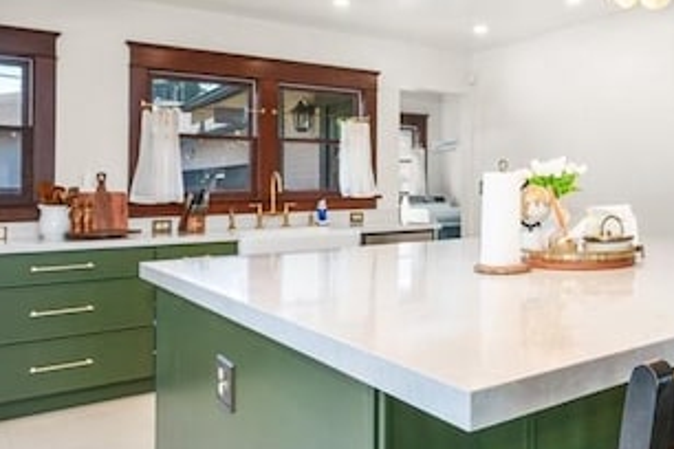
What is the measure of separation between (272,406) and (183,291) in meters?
0.48

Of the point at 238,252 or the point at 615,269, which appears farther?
the point at 238,252

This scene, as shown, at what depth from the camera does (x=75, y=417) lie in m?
3.83

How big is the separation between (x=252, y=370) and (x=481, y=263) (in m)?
0.74

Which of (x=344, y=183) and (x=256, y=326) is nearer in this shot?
(x=256, y=326)

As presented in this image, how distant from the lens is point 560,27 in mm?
5132

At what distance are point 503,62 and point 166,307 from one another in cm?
451

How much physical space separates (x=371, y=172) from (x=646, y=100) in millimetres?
2292

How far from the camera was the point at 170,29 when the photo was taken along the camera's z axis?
481cm

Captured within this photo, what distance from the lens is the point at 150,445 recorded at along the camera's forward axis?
3314 mm

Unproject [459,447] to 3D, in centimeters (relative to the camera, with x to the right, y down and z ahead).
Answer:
(23, 41, 120)

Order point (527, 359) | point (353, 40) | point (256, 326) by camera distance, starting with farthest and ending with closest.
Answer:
point (353, 40) → point (256, 326) → point (527, 359)

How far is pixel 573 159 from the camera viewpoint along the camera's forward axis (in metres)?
5.20

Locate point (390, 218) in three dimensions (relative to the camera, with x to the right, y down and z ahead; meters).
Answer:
(0.50, -0.05, 5.73)

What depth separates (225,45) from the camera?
5012 millimetres

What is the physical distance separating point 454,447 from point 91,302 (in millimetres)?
3181

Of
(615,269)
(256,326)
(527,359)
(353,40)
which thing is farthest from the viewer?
(353,40)

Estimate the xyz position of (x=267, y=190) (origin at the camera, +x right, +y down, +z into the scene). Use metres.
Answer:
(-0.50, -0.27, 5.20)

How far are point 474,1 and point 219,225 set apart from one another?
247 cm

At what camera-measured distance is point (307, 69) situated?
208 inches

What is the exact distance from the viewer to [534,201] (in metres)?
2.00

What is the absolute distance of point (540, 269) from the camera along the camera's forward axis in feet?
6.41

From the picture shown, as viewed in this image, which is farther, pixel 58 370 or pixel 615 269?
pixel 58 370
